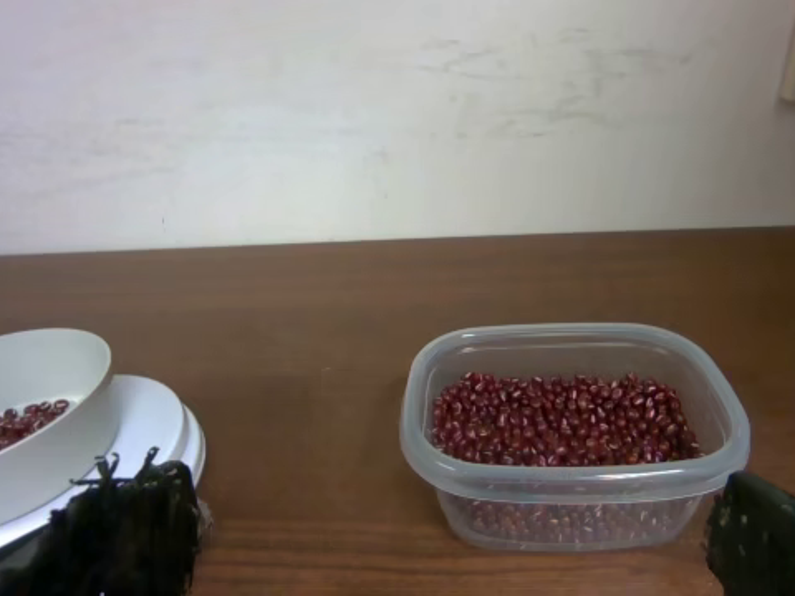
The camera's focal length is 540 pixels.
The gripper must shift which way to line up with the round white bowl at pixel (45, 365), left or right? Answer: Left.
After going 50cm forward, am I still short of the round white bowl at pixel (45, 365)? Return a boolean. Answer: False
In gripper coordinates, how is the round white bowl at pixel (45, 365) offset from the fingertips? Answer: 25.0cm to the left; 9.7cm down; 19.8cm forward.
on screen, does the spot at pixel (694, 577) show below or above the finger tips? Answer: Below.
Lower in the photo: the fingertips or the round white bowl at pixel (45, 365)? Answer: The fingertips.
